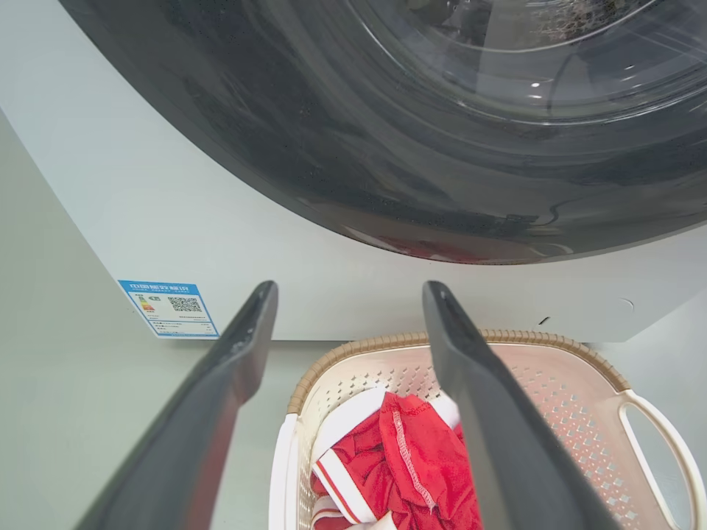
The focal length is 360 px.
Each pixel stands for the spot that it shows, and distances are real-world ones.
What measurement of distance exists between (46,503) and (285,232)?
14.95 inches

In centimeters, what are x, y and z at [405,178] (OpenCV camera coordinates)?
(3.2, -5.2, 21.9)

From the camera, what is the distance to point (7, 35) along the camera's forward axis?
17.6 centimetres

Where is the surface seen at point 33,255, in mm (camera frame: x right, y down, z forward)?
(-495, -15, 533)

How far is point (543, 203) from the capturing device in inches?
9.49

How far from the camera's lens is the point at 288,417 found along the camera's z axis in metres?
0.265

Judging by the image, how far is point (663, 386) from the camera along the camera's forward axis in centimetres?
50.5

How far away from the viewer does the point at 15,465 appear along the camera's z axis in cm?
35.5

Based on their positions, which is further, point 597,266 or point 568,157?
point 597,266

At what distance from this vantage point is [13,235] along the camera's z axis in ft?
1.815

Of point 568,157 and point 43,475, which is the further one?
point 43,475

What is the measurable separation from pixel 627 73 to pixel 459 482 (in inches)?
12.61

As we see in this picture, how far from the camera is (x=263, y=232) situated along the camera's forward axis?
11.45 inches

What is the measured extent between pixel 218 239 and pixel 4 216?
0.555 m

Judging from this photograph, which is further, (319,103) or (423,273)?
(423,273)

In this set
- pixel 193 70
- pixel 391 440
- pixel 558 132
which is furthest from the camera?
pixel 391 440

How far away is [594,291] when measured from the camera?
1.219 feet

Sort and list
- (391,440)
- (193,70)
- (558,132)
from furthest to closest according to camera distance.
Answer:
(391,440)
(558,132)
(193,70)

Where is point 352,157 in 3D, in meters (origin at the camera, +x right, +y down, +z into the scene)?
(0.000, -0.061, 0.208)

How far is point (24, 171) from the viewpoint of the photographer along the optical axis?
65.2 cm

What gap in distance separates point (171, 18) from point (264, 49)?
1.59 inches

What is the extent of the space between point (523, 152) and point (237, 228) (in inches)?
8.27

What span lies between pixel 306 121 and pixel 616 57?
0.615 ft
